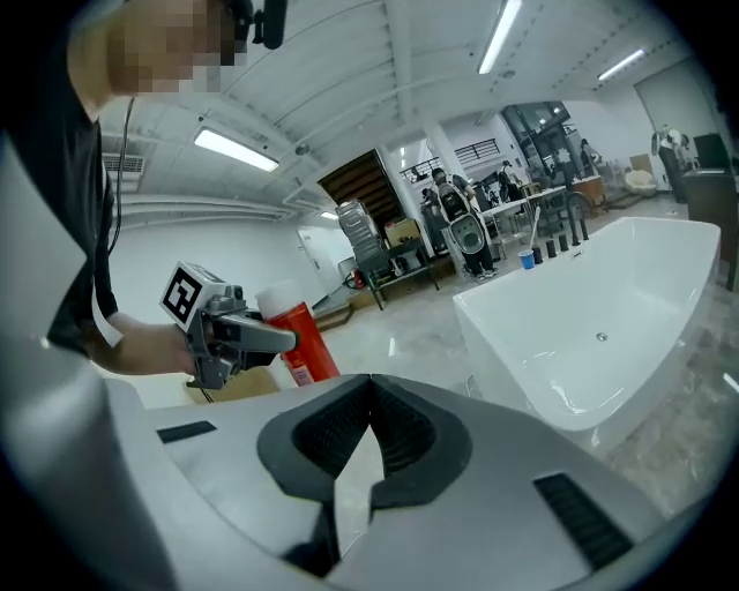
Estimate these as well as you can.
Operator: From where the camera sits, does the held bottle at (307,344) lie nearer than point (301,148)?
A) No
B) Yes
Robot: B
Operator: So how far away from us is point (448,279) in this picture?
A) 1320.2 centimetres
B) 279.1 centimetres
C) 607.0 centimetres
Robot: B
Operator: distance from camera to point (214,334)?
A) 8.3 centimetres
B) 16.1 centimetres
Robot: B
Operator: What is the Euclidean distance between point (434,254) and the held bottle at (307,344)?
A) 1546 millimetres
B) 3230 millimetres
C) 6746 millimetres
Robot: B
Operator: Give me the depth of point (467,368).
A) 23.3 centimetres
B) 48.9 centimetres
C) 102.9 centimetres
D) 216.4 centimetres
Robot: C
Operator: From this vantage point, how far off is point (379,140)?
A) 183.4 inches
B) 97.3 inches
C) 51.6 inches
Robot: B
